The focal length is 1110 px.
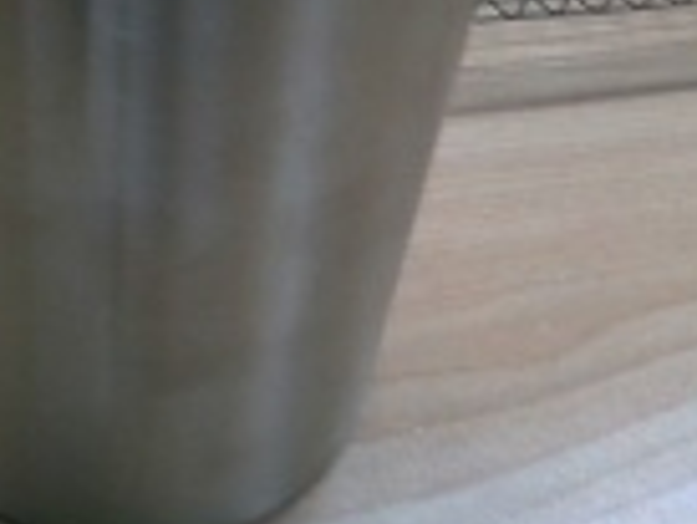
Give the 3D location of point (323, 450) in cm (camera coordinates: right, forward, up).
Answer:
(-0.5, 18.9, -3.2)

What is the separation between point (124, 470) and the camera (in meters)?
0.17

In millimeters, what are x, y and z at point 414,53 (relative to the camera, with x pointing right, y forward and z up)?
(8, 132, 24)

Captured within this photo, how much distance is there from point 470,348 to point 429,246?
0.03m

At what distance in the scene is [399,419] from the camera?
20.8 centimetres

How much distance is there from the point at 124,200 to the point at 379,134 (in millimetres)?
32

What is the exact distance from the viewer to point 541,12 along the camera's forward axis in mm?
307

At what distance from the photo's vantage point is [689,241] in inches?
9.98

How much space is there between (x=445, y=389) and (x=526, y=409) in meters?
0.02

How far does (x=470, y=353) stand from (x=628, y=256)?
0.161 feet

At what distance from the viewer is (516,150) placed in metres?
0.27

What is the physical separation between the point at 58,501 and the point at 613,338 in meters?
0.12

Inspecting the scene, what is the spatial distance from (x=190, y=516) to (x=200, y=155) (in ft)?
0.25

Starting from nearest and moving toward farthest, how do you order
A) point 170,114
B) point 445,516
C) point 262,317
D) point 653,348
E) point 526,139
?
1. point 170,114
2. point 262,317
3. point 445,516
4. point 653,348
5. point 526,139

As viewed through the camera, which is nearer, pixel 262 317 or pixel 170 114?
pixel 170 114

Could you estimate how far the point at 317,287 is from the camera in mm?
152

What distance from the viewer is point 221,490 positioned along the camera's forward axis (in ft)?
0.57

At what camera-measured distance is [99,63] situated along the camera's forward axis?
115mm

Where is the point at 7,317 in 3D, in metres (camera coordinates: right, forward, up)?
(-0.045, 0.143, -0.007)

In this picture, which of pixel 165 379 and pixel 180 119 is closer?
pixel 180 119

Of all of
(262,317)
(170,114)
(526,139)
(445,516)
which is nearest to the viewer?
(170,114)

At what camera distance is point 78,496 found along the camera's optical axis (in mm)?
169
